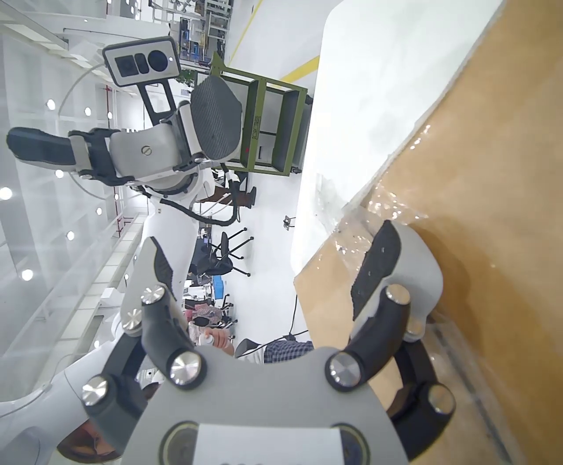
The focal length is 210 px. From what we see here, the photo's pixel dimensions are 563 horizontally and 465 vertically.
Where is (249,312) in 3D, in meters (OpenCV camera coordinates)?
(-0.364, 1.324, 3.065)

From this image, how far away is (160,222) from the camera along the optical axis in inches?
10.99

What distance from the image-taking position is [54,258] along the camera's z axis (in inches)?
156.18

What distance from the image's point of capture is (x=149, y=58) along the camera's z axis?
0.613ft

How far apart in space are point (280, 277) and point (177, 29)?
565.2 cm

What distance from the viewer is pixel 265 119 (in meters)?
1.698

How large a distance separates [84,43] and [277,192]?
5.189m

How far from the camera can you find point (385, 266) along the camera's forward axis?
0.078 meters

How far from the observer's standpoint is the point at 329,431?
4.3cm

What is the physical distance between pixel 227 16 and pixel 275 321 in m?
5.763

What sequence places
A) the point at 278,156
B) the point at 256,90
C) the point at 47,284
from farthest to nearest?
the point at 47,284 → the point at 278,156 → the point at 256,90

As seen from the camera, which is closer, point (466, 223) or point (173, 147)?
point (466, 223)

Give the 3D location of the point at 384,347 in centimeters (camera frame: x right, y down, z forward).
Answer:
(3.3, 3.7, 5.9)

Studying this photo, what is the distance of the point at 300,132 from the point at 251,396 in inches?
71.17

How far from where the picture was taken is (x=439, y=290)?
0.071 metres

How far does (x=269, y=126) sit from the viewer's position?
173.7 centimetres

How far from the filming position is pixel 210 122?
5.94 inches

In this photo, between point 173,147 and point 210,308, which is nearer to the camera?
point 173,147

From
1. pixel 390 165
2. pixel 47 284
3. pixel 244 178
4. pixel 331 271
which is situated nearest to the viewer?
pixel 390 165

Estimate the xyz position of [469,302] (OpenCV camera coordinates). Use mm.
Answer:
(75, 30, 73)

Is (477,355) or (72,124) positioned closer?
(477,355)

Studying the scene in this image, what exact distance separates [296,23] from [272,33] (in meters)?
0.628

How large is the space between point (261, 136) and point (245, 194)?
119.9 centimetres
